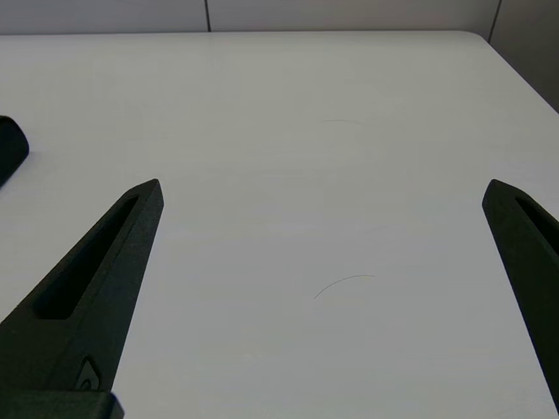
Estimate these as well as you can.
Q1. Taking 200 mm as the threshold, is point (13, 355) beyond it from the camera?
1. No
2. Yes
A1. 1.

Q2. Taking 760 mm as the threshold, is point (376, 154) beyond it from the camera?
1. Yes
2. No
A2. 2.

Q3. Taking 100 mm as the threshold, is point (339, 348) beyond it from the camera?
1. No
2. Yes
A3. 2.

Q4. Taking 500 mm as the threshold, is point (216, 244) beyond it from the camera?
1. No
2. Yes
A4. 1.

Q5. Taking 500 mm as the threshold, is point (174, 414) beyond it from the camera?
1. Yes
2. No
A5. 2.

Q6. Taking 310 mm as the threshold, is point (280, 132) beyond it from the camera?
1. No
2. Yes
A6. 2.

